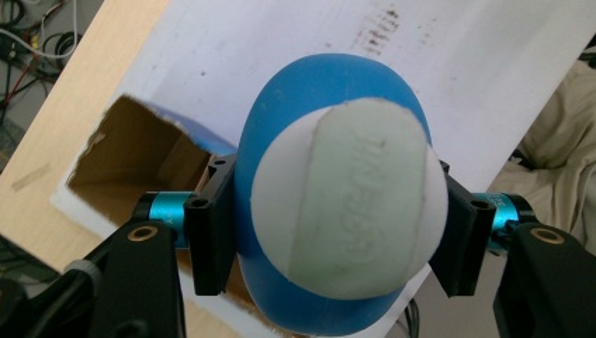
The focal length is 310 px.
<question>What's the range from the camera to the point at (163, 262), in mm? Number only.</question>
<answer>61</answer>
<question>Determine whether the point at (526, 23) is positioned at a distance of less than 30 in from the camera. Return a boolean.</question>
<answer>True</answer>
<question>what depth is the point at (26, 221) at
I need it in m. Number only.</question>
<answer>0.448</answer>
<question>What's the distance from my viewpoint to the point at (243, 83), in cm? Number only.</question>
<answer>41.4</answer>
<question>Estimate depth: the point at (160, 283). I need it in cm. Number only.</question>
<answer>5.6</answer>
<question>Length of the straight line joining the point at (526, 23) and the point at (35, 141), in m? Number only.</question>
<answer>0.705</answer>
